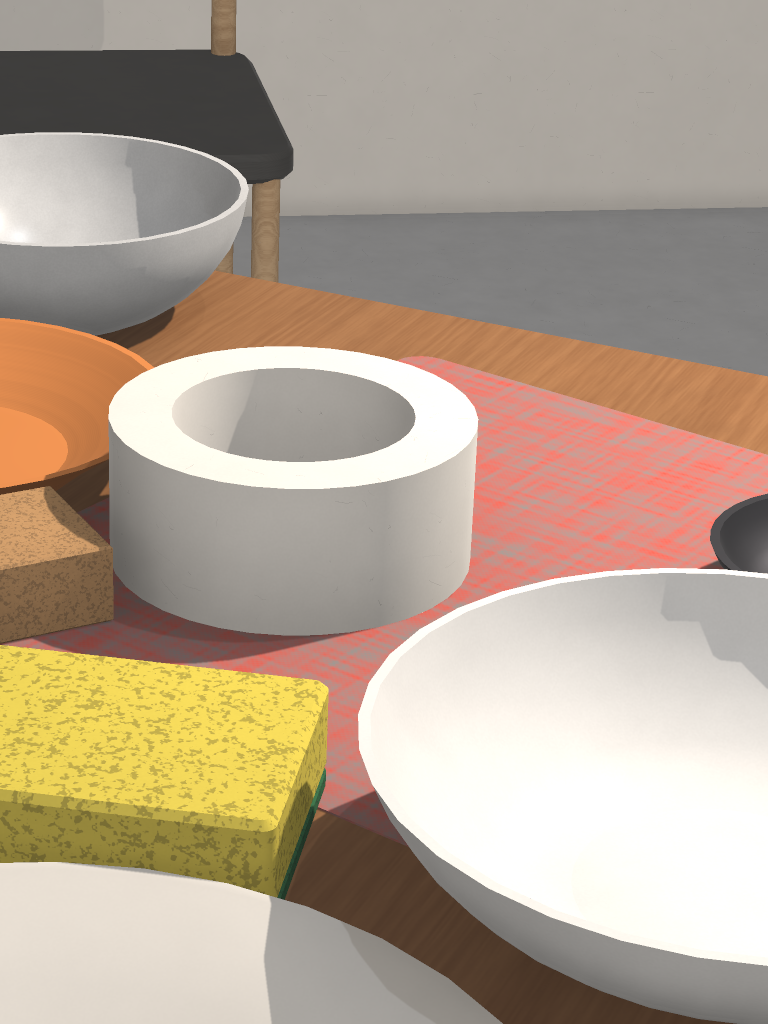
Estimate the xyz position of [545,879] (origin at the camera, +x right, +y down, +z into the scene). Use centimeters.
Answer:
(4.0, 9.2, 62.1)

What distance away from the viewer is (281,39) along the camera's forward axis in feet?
11.942

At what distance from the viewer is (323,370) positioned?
2.656 ft

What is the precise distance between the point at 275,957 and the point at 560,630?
14.6cm

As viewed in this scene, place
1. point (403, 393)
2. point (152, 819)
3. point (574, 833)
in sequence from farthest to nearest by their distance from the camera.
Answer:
point (403, 393), point (574, 833), point (152, 819)

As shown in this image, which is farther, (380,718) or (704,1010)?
(380,718)

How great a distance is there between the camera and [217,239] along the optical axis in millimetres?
942

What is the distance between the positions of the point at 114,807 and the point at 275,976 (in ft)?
0.200

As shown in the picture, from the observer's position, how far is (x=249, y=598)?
0.740 meters

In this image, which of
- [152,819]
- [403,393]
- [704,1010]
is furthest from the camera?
[403,393]

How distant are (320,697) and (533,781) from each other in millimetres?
60

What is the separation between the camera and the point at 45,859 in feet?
1.977

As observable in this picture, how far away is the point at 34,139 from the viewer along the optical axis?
103.0cm

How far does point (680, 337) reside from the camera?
3346mm

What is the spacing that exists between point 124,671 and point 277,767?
63 millimetres

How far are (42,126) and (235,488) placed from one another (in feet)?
6.099

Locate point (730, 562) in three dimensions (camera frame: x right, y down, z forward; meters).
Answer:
(0.105, 0.015, 0.755)

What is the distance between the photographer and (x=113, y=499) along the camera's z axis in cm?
76.9

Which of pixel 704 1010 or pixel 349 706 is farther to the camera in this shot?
pixel 349 706

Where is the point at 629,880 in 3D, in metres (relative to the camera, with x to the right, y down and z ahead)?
(0.061, 0.092, 0.623)

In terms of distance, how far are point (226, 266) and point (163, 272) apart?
1.992 meters

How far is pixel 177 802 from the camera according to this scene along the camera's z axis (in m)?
0.596
